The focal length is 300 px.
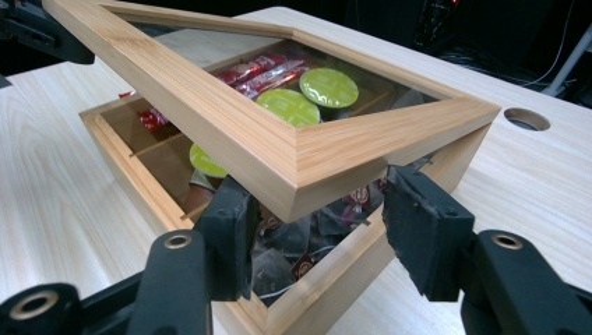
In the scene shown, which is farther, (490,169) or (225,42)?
(490,169)

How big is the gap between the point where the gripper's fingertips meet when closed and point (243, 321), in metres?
0.065

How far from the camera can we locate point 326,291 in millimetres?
135

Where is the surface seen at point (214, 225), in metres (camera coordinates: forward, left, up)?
(0.068, 0.018, -0.013)

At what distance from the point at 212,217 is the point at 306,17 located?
2.151 feet

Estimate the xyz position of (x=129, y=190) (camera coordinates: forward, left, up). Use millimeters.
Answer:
(249, 137, -19)

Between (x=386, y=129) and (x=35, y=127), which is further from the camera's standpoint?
(x=35, y=127)

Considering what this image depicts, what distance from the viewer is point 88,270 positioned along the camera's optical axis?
220 millimetres

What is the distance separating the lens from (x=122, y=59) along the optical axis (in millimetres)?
133

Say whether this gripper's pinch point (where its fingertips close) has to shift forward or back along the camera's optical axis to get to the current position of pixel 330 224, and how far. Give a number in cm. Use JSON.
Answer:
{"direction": "forward", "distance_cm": 8.7}

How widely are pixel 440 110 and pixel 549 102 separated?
33.5 centimetres

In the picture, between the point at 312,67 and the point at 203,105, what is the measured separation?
0.209 metres

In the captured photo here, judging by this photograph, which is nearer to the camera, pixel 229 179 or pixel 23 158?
pixel 229 179

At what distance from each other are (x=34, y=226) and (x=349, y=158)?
28.4 centimetres

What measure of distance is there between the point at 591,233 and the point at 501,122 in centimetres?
16.1

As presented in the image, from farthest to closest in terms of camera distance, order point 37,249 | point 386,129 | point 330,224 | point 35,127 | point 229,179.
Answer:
point 35,127 > point 37,249 > point 330,224 > point 386,129 > point 229,179

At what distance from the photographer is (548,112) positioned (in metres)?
0.384

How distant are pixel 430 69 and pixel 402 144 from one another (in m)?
0.419

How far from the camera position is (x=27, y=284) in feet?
0.694

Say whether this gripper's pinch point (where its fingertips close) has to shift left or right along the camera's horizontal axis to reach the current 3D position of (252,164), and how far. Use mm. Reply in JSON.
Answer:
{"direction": "left", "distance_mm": 20}

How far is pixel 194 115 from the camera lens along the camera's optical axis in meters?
0.092

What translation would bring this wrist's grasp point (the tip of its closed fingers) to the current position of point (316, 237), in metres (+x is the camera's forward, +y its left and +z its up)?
(0.094, -0.005, -0.042)

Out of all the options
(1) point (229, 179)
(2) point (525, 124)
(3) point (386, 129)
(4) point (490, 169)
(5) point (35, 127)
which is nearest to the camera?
(1) point (229, 179)

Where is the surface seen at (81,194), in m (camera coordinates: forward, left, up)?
(0.272, 0.193, -0.025)

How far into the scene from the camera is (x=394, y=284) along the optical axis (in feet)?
0.705

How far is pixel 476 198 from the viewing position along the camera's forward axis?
274 millimetres

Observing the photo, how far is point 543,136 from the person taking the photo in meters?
0.346
